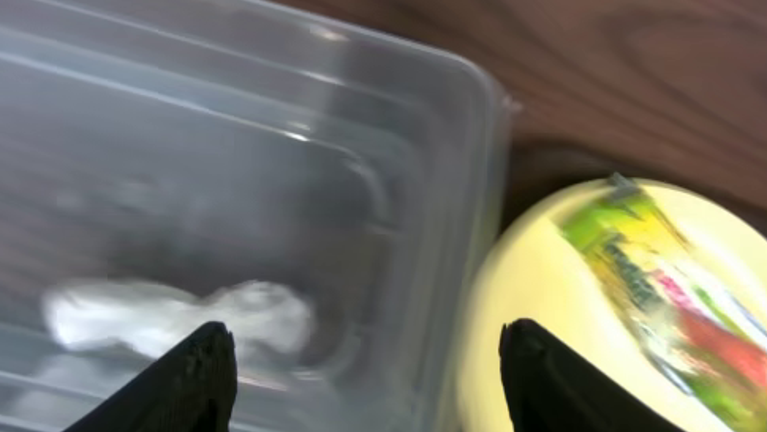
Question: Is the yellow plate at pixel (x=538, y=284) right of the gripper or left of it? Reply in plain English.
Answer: Right, that's it.

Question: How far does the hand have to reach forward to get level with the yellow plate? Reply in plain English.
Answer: Roughly 0.124 meters ahead of the tips.

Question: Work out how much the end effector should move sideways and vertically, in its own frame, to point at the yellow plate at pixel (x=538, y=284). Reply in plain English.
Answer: It's 0.083 meters right and 0.085 meters down.

